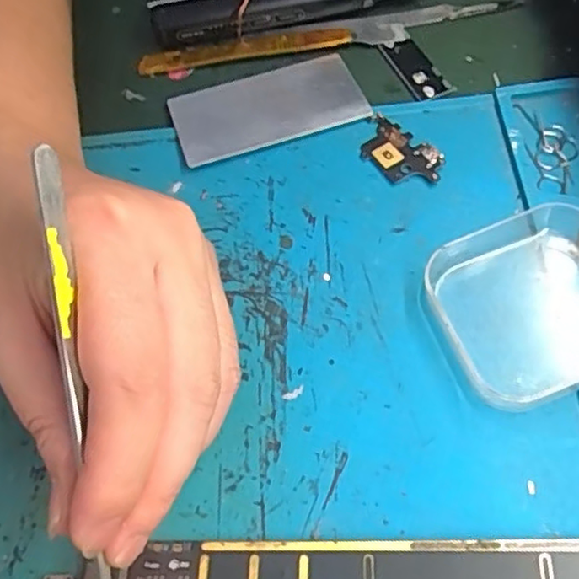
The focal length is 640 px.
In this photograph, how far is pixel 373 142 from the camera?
26.5cm

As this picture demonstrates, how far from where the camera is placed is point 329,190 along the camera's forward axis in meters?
0.260

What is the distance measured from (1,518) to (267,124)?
7.06 inches

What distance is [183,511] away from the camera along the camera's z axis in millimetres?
203

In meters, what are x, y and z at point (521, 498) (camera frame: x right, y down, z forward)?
(0.072, 0.065, 0.193)

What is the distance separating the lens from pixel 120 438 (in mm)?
161

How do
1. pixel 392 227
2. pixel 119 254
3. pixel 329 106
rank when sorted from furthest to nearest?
pixel 329 106 > pixel 392 227 > pixel 119 254

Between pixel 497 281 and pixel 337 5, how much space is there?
0.156 metres

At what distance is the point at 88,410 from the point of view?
0.165 meters

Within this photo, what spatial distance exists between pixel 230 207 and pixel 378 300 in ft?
0.237

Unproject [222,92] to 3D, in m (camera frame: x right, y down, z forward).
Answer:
(-0.029, -0.087, 0.291)

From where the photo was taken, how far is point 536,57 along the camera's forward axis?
285mm

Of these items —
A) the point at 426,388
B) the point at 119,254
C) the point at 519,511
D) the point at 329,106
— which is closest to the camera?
the point at 119,254

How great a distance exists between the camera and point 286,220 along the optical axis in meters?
0.254

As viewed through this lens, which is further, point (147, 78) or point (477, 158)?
point (147, 78)

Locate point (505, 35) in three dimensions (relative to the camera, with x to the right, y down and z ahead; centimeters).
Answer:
(9.9, -11.6, 29.4)

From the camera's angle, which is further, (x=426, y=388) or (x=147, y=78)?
(x=147, y=78)

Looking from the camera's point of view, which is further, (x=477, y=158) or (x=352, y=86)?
(x=352, y=86)

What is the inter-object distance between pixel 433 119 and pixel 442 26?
0.059 meters

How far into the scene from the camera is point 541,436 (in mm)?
201

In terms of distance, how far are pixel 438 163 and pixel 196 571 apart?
0.570 ft

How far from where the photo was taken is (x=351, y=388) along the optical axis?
8.54 inches

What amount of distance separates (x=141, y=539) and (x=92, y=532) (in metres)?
0.018
